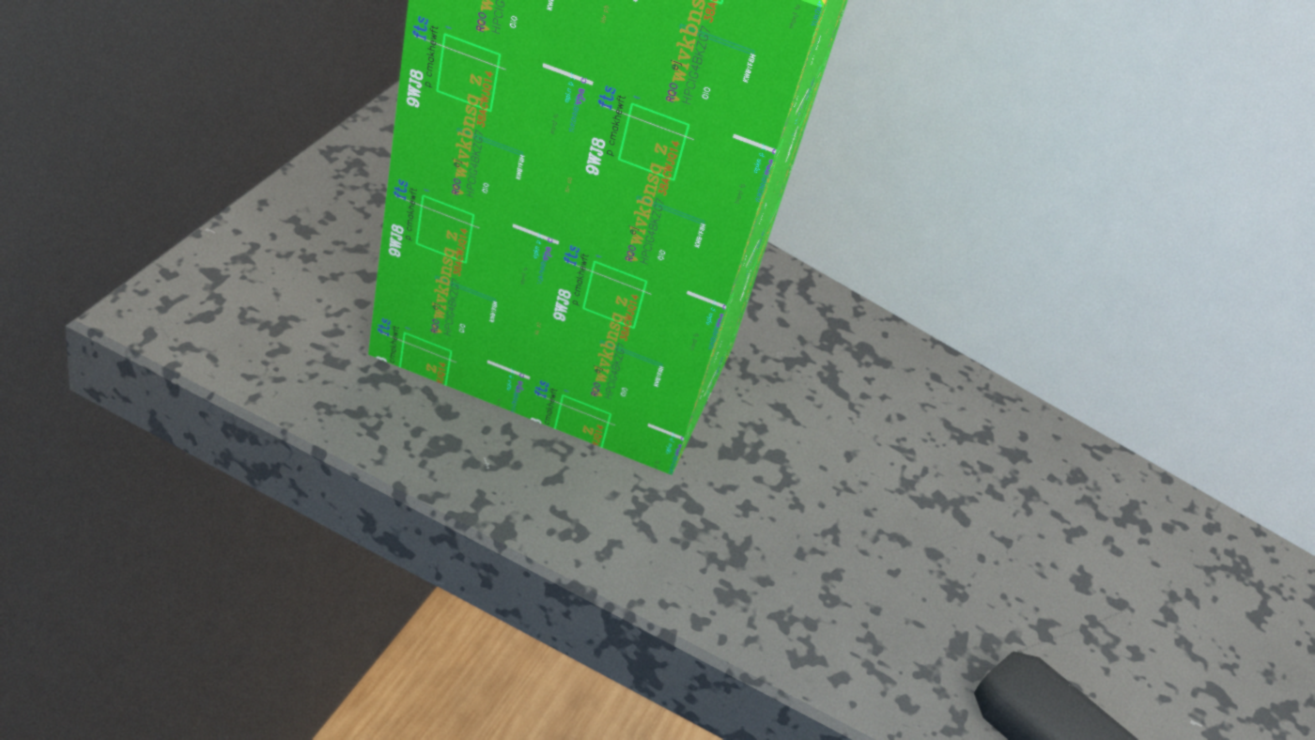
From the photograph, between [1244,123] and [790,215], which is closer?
[1244,123]

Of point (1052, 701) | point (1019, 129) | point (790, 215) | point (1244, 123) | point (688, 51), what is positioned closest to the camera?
point (688, 51)

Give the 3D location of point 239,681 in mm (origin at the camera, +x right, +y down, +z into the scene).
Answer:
(-307, 229, 1108)

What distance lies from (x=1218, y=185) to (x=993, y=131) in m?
0.069

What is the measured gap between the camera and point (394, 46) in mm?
877

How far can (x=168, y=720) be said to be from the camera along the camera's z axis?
101.8cm

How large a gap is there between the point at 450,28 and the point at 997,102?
17.9cm

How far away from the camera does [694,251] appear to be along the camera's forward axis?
390 millimetres

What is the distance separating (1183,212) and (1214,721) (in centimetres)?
14.7

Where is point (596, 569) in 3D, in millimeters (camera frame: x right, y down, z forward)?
(-16, 54, 410)

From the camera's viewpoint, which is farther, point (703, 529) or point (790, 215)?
point (790, 215)

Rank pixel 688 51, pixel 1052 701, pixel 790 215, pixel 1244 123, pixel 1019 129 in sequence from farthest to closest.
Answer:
pixel 790 215
pixel 1019 129
pixel 1244 123
pixel 1052 701
pixel 688 51

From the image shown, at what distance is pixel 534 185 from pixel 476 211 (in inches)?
0.82

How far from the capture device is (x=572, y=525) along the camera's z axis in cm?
42.0

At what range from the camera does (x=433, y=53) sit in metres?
0.379

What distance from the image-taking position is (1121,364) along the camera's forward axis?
482mm

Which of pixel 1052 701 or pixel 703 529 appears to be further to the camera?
pixel 703 529

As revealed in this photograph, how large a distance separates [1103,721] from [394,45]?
621mm

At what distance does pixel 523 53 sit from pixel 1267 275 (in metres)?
0.228

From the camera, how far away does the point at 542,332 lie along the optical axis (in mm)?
423

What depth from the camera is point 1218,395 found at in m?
0.468

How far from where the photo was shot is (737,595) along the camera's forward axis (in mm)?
414

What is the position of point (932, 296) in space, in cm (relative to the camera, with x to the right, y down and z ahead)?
(9.3, -2.5, 51.0)
